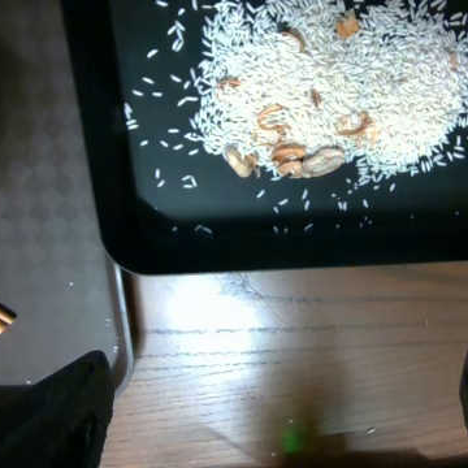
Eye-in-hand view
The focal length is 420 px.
**Q: lateral offset of the black tray at (459, 215) from the end effector's fingertips.**
right: 11.6 cm

**Is the black tray at (459, 215) beyond where the jaws end up after a 30 cm advance along their pointing direction?**
no

